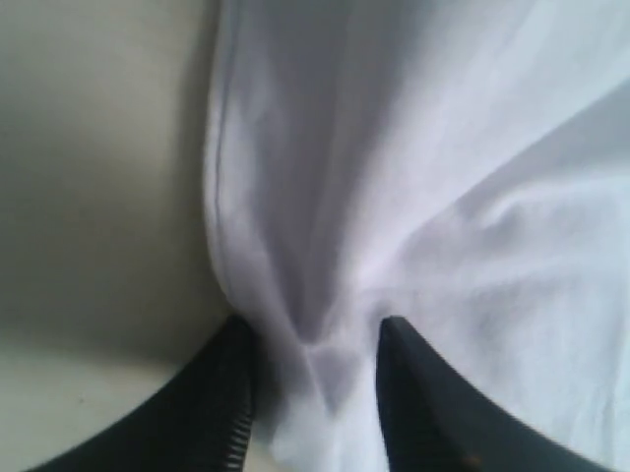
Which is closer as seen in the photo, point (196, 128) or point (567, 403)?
point (196, 128)

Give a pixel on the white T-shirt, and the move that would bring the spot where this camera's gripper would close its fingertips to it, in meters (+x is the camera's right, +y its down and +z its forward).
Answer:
(413, 176), offset (0.021, -0.043, -0.013)

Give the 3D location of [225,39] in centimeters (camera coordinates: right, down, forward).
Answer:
(-1.6, -3.3, 9.0)

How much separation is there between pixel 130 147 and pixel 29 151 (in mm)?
18

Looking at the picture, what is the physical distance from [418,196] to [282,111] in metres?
0.037

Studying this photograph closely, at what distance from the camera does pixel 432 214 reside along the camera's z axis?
0.115m

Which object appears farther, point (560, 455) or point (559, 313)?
point (559, 313)

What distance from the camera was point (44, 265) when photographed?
10.0 centimetres

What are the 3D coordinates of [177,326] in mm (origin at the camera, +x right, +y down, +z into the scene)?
(-32, 26, 114)

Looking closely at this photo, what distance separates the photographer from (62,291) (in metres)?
0.103

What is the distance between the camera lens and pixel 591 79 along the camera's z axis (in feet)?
0.376

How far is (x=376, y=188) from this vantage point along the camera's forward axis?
0.343 ft

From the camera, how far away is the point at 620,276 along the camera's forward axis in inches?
5.63

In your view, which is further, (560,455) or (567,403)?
(567,403)

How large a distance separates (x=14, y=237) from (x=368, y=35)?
80 mm

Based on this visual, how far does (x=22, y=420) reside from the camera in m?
0.112

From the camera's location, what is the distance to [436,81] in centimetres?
9.9

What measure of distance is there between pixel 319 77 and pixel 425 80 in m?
0.021
